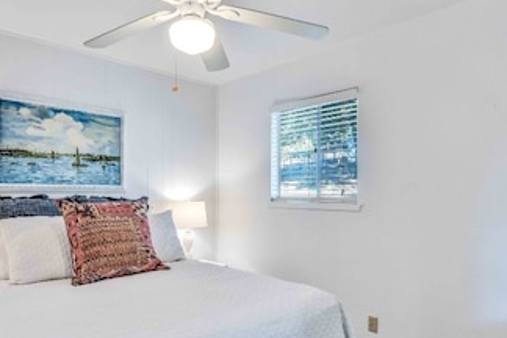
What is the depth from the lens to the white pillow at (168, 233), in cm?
286.3
